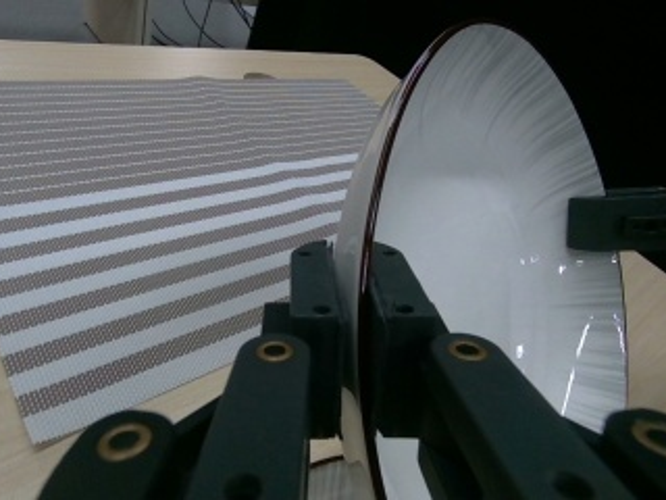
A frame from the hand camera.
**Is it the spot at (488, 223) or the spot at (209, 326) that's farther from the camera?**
the spot at (209, 326)

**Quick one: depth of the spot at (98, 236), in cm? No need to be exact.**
~27cm

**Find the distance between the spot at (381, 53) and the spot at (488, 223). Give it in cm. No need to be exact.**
~132cm

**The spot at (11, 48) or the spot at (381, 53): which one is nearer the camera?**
the spot at (11, 48)

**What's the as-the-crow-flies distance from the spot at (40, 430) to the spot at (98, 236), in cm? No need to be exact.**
~12cm

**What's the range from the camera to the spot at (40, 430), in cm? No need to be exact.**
~18cm

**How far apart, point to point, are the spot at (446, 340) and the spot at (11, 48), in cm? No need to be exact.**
~48cm

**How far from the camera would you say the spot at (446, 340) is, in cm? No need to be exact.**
~7cm

